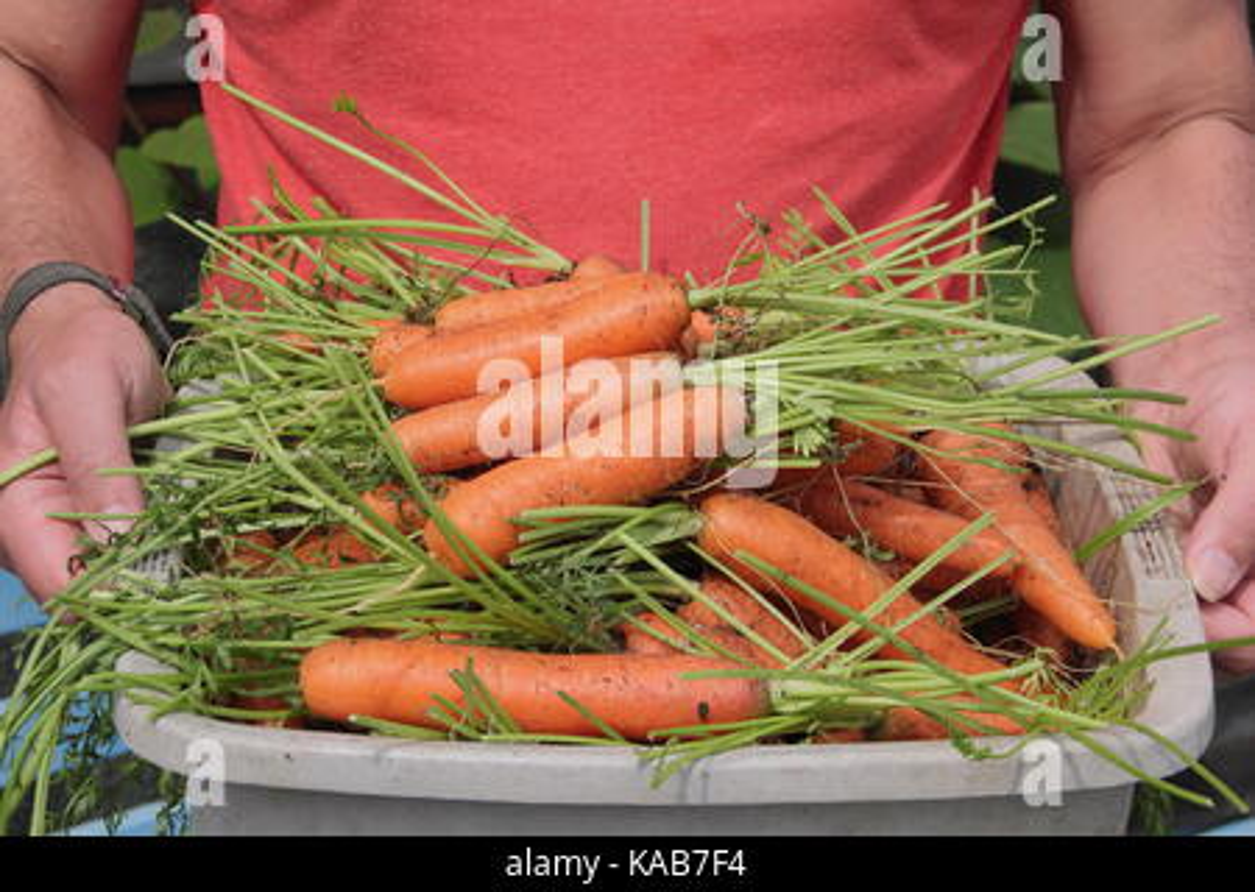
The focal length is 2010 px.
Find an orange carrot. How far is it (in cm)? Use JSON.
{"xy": [525, 684], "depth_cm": 68.8}
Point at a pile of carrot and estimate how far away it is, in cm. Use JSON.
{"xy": [754, 539], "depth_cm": 71.9}
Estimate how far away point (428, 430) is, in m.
0.743
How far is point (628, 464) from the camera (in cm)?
71.8
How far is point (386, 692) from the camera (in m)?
0.692
